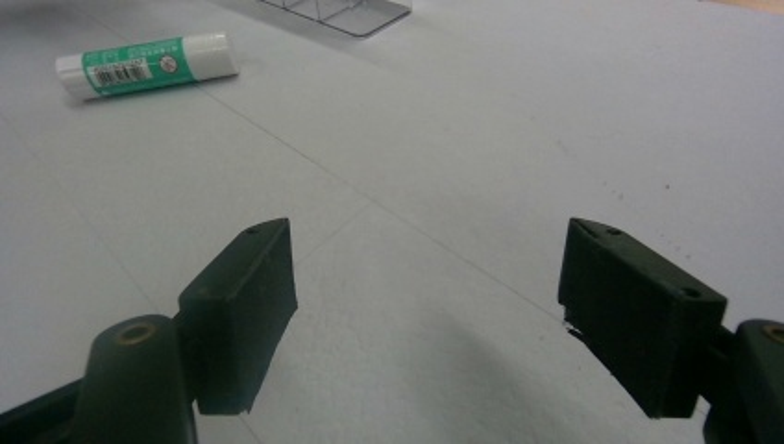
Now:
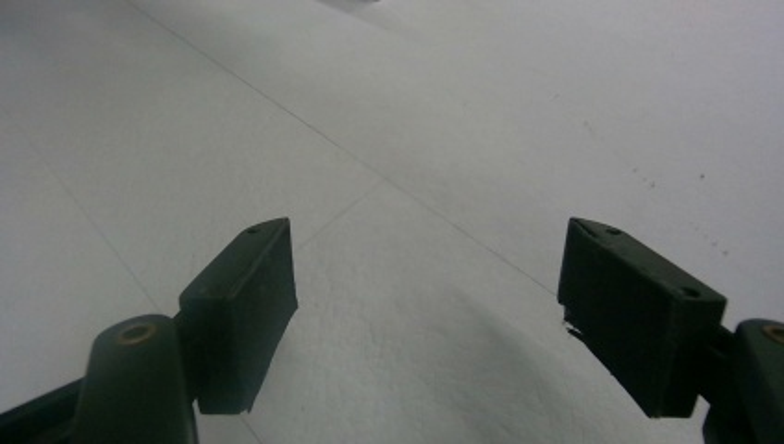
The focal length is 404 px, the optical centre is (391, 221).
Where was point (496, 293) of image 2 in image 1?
[474, 301]
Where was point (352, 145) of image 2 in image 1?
[343, 171]
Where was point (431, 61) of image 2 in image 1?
[416, 92]
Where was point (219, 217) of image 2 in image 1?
[222, 241]
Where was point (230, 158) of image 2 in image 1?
[232, 187]
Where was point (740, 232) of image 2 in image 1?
[702, 237]
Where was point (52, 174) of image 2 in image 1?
[73, 208]
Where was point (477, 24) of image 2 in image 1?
[459, 55]
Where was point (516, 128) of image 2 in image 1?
[494, 149]
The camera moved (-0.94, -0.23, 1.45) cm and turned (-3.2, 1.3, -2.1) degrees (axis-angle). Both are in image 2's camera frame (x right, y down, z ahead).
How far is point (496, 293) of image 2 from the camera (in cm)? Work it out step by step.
Same point in image 1: (474, 301)
Lens distortion: small
With the camera's turn undone = (474, 301) rotated by (3.2, -1.3, 2.1) degrees = (461, 280)
Parallax in x = 461 - 496 = -35 px
Pixels from centre = 461 - 391 = 70 px
Depth = (focal length · move right - pixels from centre · move ahead) / parallax = (404 · (-0.94) - 70 · 1.45) / (-35) = (-379.76 - 101.5) / (-35) = -481.26 / (-35) = 13.8 cm
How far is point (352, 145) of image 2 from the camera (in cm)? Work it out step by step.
Same point in image 1: (343, 171)
Lens distortion: small
With the camera's turn undone = (343, 171) rotated by (3.2, -1.3, 2.1) degrees = (336, 146)
Parallax in x = 336 - 352 = -16 px
Pixels from centre = 336 - 391 = -55 px
Depth = (focal length · move right - pixels from centre · move ahead) / parallax = (404 · (-0.94) - (-55) · 1.45) / (-16) = (-379.76 - (-79.75)) / (-16) = -300.01 / (-16) = 18.8 cm
